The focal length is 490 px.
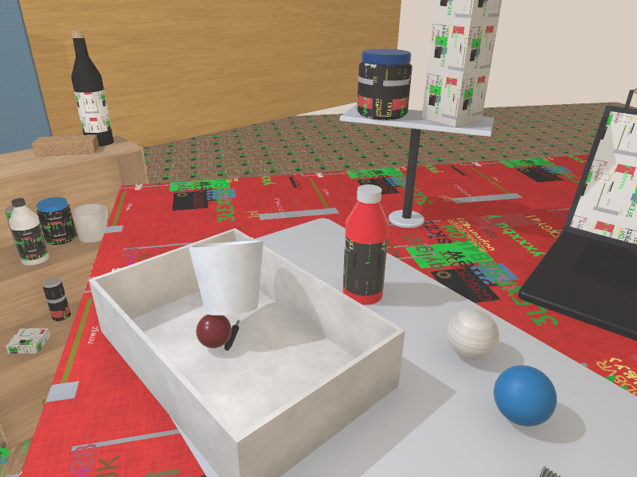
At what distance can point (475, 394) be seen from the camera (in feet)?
1.688

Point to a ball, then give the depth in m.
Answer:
(525, 395), 0.451 m

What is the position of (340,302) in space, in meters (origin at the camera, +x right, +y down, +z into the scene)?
(0.024, 0.071, 0.546)

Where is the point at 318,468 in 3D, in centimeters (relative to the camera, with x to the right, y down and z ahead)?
(0.0, 20.4, 43.5)

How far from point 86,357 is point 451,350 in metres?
0.420

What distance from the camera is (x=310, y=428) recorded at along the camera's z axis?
17.01 inches

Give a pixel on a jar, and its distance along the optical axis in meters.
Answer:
[384, 83], 0.743 meters

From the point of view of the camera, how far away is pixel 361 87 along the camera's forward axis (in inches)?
30.20

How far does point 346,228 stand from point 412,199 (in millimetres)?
273

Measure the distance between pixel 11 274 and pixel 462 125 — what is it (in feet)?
3.872

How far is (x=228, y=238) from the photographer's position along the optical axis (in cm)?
67.4

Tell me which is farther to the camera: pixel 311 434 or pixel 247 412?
pixel 247 412

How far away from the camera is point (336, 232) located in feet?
2.750

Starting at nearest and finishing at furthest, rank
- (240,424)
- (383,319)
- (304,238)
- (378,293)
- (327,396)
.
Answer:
(327,396), (240,424), (383,319), (378,293), (304,238)

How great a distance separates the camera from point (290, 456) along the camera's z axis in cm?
42.7

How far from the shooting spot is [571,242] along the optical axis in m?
0.794

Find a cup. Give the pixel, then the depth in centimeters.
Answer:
(228, 276), 53.5 centimeters

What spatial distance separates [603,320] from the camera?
0.611 metres

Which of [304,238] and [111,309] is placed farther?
[304,238]

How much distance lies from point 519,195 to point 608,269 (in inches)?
11.95
